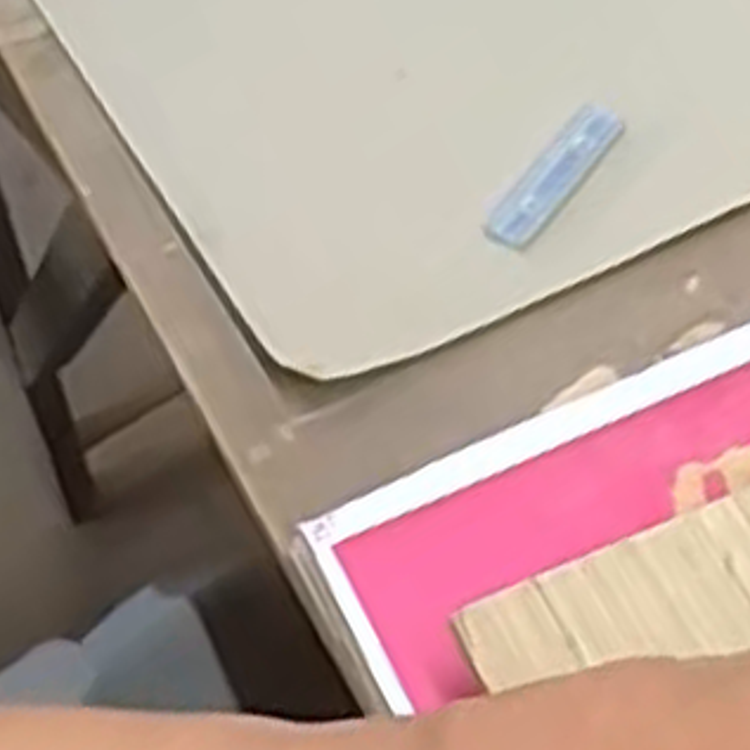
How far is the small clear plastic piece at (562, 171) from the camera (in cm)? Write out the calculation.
Endpoints: (611, 111), (496, 244)
Physical span ≈ 6.7 cm
Apparent span = sqrt((611 - 496)^2 + (244 - 111)^2) = 176 px
Focal length ≈ 1570 px
Depth = focal length * physical span / apparent span = 1570 * 6.7 / 176 = 59.8 cm
